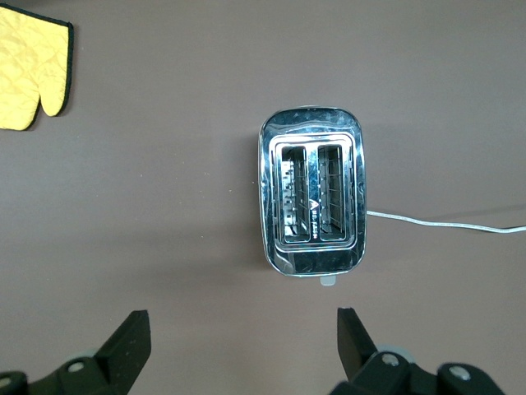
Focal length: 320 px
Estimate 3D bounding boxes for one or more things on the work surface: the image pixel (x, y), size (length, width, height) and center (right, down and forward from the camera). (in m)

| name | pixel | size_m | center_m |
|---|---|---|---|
| silver metal toaster | [311, 167] | [0.241, 0.150, 0.184] | [0.073, -0.012, 0.547] |

